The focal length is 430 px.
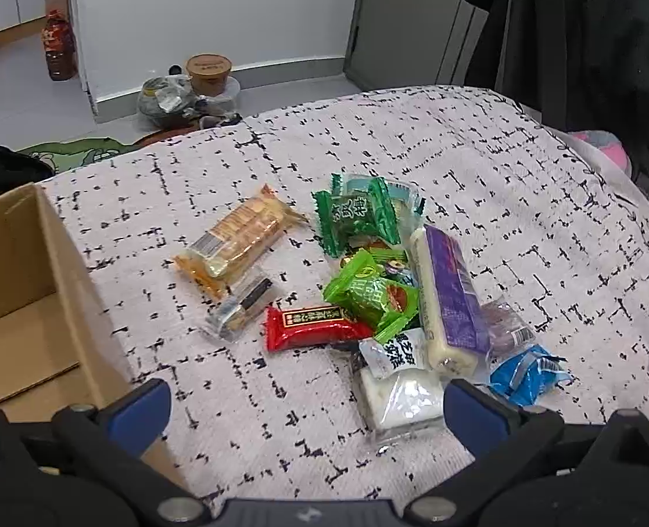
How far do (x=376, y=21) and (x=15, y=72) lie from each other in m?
1.491

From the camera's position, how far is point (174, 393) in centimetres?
24.7

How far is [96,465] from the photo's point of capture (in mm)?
65

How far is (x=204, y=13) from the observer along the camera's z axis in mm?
1131

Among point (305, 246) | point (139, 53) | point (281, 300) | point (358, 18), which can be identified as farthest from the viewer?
point (358, 18)

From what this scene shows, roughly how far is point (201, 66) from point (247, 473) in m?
1.192

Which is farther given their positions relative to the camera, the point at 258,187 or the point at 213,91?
the point at 213,91

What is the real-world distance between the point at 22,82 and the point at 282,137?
62.37 inches

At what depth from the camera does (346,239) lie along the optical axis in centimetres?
32.3

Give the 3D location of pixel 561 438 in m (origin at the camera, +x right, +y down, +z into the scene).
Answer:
(0.052, 0.037, 0.078)

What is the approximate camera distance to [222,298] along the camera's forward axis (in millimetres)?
288

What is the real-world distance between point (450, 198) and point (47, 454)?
1.242 feet

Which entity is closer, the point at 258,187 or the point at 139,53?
the point at 258,187

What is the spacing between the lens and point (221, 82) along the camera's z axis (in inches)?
45.90

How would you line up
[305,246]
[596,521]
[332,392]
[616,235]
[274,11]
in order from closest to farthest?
[596,521] < [332,392] < [305,246] < [616,235] < [274,11]

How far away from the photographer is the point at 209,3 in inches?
43.77

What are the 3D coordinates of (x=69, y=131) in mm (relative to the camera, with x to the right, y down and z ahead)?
(-789, -421, 1135)

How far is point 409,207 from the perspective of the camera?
35.5cm

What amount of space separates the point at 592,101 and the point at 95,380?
0.584 m

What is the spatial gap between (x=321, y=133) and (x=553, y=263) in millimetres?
261

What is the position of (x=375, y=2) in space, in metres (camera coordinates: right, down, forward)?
(0.179, -0.888, 1.271)

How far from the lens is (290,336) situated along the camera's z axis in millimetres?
268

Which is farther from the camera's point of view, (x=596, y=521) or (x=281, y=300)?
(x=281, y=300)
